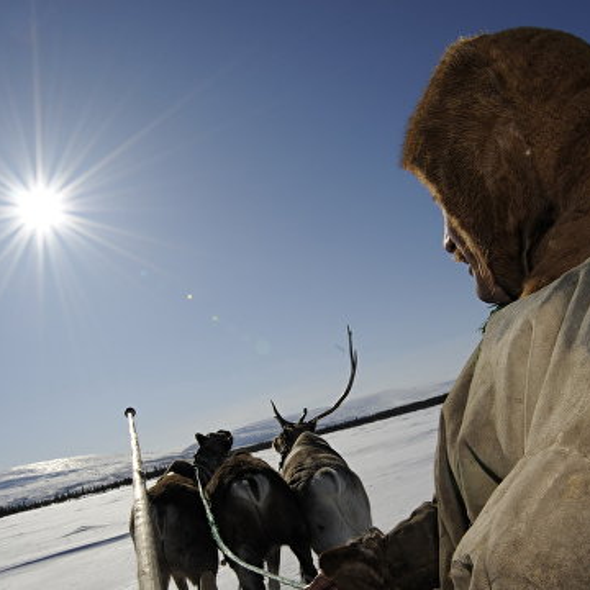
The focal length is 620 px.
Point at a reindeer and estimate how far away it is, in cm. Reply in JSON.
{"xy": [323, 476], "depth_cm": 430.2}
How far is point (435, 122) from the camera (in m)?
1.240
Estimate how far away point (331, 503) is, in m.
4.191
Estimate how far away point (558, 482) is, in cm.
82.5
